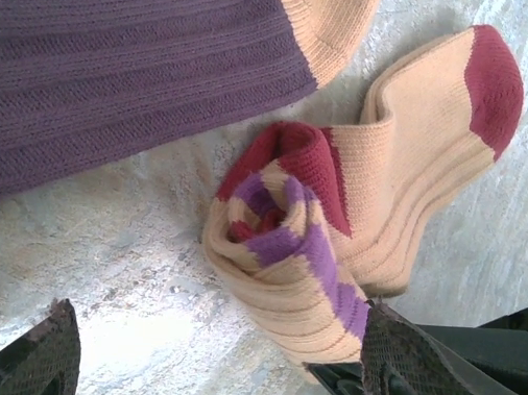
Which way must the beige sock near (406, 176) move to reach the purple sock near (72, 72), left or right?
=> left
In the wrist camera image, which vertical direction is the beige sock near (406, 176) from the purple sock near (72, 72)? Reply with down or up.
=> down
To be at the beige sock near (406, 176), must the purple sock near (72, 72) go farther from the camera or closer to it?
=> farther
